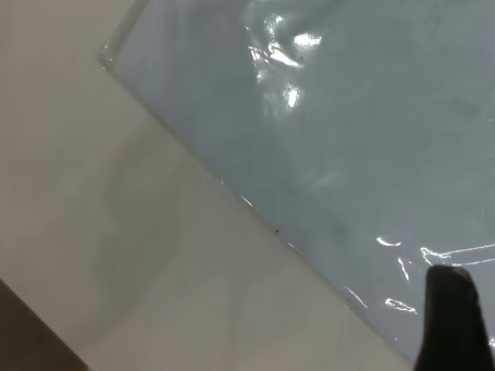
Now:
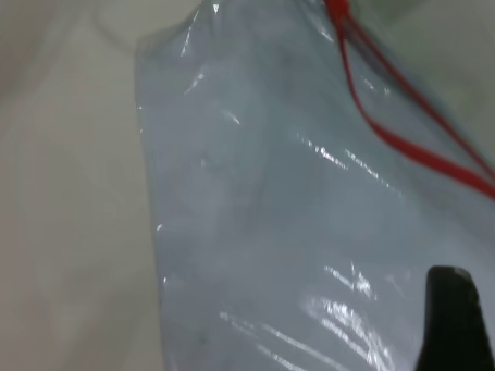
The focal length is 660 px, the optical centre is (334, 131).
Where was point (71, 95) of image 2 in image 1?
[36, 15]
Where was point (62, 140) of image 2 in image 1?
[46, 62]
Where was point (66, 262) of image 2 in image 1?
[94, 173]
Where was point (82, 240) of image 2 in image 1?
[100, 149]
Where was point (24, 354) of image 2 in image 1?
[88, 264]
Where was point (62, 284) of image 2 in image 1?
[98, 193]
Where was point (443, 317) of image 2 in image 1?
on the gripper
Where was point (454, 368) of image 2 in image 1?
on the gripper
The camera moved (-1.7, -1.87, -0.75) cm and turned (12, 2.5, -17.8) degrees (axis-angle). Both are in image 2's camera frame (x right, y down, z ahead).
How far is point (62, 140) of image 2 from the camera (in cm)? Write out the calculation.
Match in image 1: (46, 62)
Lens distortion: small
With the camera's turn undone = (46, 62) rotated by (-12, -2.5, 17.8) degrees = (30, 109)
Parallax in x = 30 - 62 = -32 px
Pixels from centre = 30 - 334 = -304 px
Depth = (focal length · move right - pixels from centre · move ahead) / parallax = (660 · (-1.7) - (-304) · (-0.75)) / (-32) = (-1122 - 228) / (-32) = -1350 / (-32) = 42.2 cm
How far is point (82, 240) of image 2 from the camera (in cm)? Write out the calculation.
Match in image 1: (100, 149)
Lens distortion: small
With the camera's turn undone = (100, 149) rotated by (-12, -2.5, 17.8) degrees = (47, 209)
Parallax in x = 47 - 82 = -35 px
Pixels from centre = 47 - 334 = -287 px
Depth = (focal length · move right - pixels from centre · move ahead) / parallax = (660 · (-1.7) - (-287) · (-0.75)) / (-35) = (-1122 - 215.25) / (-35) = -1337.25 / (-35) = 38.2 cm
